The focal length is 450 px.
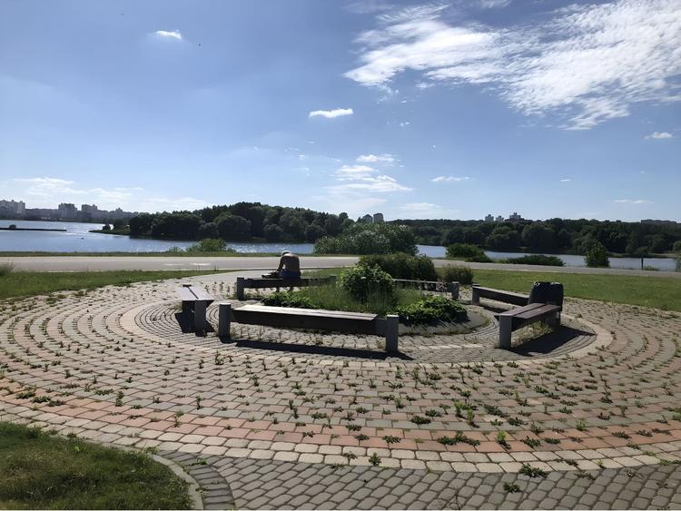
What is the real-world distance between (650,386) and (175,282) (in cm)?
1235

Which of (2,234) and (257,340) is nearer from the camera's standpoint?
(257,340)

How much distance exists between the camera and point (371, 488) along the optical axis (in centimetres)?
296

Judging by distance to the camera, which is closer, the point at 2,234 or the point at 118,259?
the point at 118,259

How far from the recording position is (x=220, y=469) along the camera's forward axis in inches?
125

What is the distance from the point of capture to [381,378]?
523 centimetres

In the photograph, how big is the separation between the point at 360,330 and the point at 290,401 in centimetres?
247

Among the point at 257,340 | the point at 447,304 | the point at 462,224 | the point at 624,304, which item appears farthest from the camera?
the point at 462,224

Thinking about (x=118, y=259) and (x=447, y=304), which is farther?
(x=118, y=259)

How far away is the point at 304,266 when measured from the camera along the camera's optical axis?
22.0 metres

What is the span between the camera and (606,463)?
11.2 ft

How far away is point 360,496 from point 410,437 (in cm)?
100

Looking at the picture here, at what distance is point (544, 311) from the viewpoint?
310 inches

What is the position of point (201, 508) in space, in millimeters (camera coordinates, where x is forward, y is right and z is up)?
(2684, -827, -1503)

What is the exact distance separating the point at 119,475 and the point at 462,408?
299cm

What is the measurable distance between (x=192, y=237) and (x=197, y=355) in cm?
5590

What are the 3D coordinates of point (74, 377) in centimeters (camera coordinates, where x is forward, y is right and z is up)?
(499, -293, -134)

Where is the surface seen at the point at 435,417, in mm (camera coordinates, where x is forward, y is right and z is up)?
(4172, 875, -1491)

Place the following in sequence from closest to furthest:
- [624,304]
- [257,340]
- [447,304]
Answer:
[257,340], [447,304], [624,304]

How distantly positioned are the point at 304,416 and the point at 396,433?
85cm

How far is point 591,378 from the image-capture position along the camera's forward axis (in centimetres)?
554

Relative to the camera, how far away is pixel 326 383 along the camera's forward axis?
5.01 meters

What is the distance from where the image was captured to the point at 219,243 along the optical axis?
116 feet
